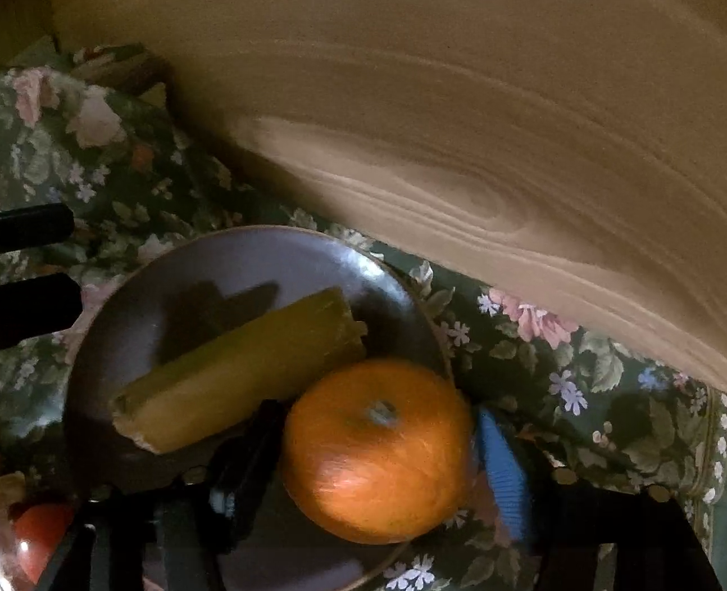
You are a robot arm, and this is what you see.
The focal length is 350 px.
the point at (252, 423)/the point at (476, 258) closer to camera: The point at (252, 423).
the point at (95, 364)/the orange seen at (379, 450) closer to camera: The orange seen at (379, 450).
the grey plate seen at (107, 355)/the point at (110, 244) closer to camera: The grey plate seen at (107, 355).
